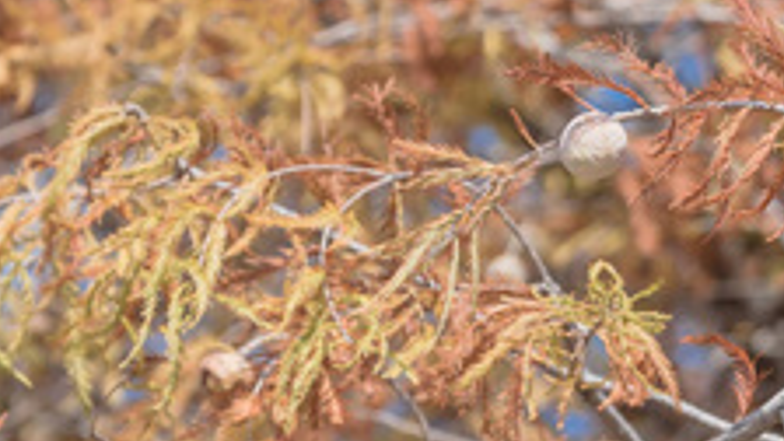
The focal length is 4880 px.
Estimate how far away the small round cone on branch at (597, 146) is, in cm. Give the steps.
Endpoints: (557, 146), (628, 146)
Physical span ≈ 3.1 cm
Apparent span = 628 - 557 = 71 px
Depth = focal length * physical span / apparent span = 4880 * 3.1 / 71 = 213.1 cm
